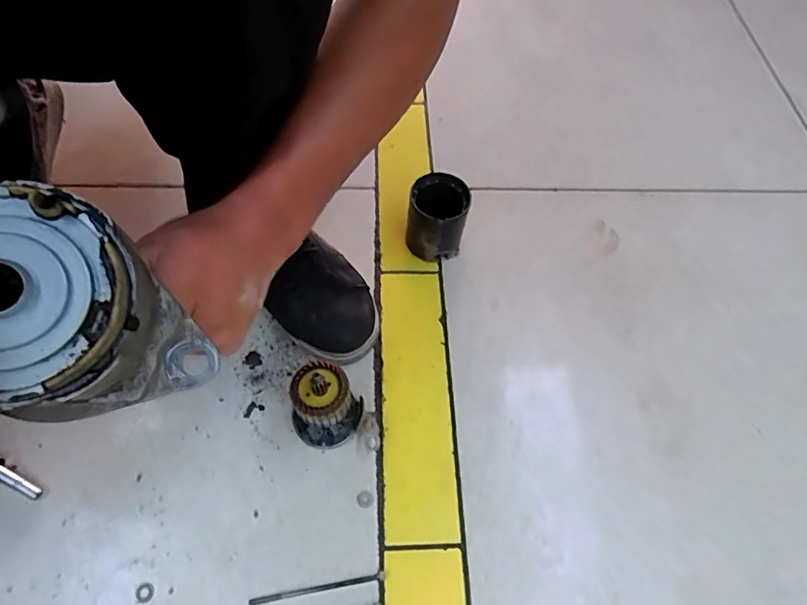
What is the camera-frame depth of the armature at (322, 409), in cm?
46.7
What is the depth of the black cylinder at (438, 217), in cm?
59.1
